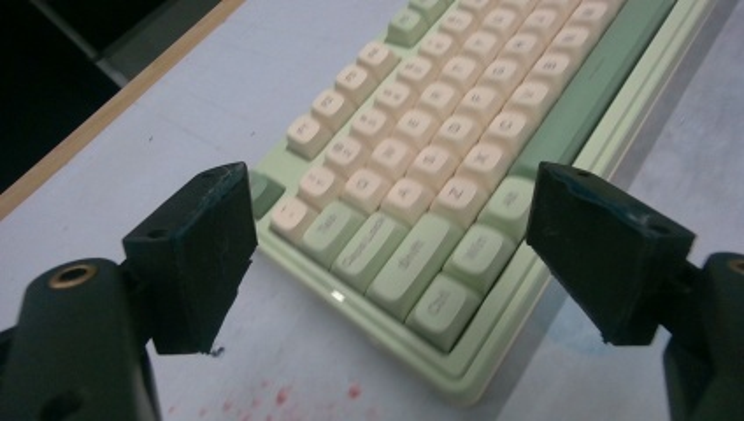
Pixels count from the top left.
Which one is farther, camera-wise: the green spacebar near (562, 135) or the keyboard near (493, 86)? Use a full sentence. Comparing the green spacebar near (562, 135) with the keyboard near (493, 86), the object at greater depth is the keyboard.
